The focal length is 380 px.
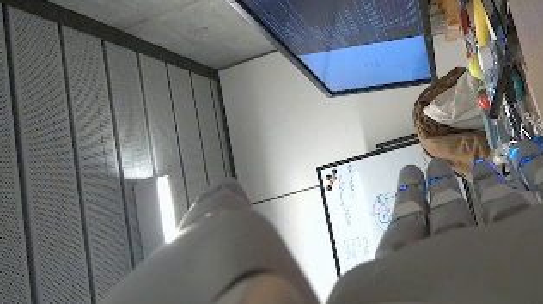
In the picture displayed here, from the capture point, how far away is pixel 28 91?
164.2 cm

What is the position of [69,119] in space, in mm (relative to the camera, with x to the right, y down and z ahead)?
(-748, -124, 1757)

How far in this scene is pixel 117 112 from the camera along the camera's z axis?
6.479 ft

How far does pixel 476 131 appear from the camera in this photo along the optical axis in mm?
1166

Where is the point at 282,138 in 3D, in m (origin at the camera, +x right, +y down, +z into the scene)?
(0.094, -0.085, 2.539)

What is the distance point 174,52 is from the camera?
242.8 centimetres

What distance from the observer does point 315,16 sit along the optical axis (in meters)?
0.799

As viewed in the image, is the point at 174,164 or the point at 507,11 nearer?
the point at 507,11

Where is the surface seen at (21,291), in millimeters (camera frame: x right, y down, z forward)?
(-741, 395, 1468)

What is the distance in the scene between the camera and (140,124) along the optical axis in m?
2.076

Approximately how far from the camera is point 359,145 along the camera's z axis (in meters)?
2.310

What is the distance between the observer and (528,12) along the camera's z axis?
14.61 inches

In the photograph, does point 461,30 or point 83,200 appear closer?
point 461,30

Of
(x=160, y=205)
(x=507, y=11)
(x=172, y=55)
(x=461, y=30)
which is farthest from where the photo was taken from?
(x=172, y=55)

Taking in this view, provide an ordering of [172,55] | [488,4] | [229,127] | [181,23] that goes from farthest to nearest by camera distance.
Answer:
[229,127], [172,55], [181,23], [488,4]

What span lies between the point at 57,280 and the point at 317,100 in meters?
1.508

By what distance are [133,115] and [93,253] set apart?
61.9 centimetres

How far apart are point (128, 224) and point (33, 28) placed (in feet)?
2.574

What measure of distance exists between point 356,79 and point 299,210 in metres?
1.416

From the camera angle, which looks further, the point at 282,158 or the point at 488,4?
the point at 282,158

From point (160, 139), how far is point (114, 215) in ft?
1.516

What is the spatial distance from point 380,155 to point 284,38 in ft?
4.101

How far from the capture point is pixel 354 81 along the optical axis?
1.166 metres
